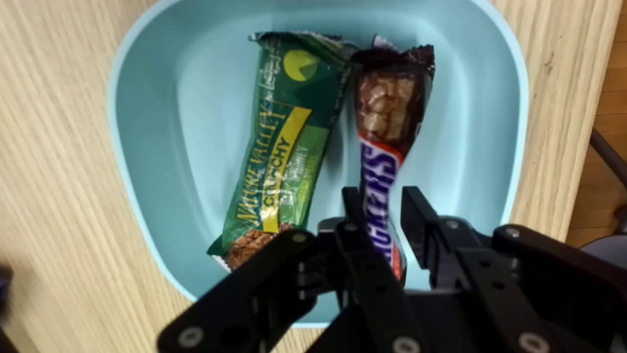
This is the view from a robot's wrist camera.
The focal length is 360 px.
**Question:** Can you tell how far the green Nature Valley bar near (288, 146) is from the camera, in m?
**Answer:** Looks like 0.163 metres.

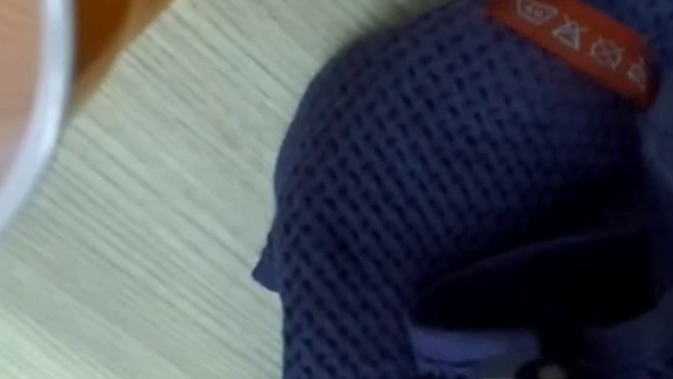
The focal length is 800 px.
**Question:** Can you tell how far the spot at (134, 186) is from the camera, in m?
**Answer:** Looks like 0.241 metres.

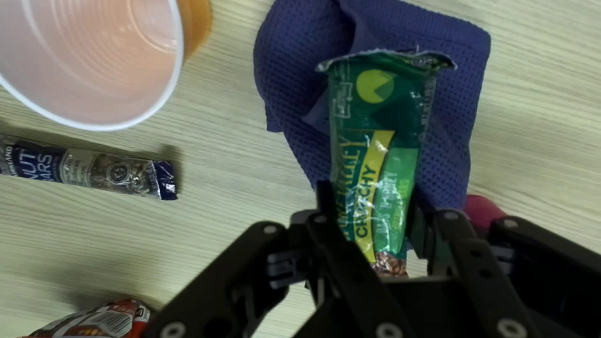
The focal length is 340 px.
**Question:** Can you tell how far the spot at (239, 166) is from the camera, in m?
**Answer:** Looks like 0.309 metres.

